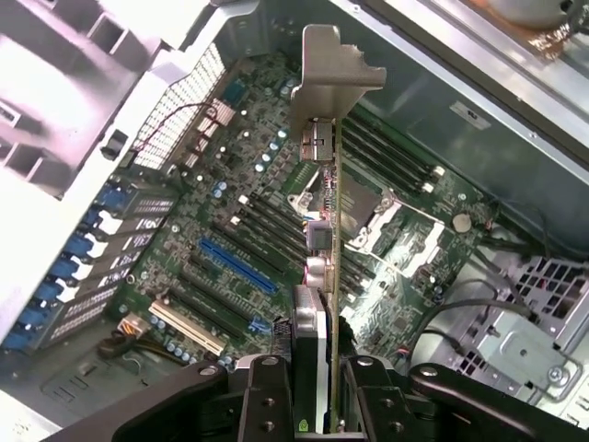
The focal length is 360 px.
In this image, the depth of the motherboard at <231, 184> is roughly 373 millimeters.
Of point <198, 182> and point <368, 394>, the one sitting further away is point <198, 182>.
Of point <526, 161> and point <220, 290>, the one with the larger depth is point <220, 290>.
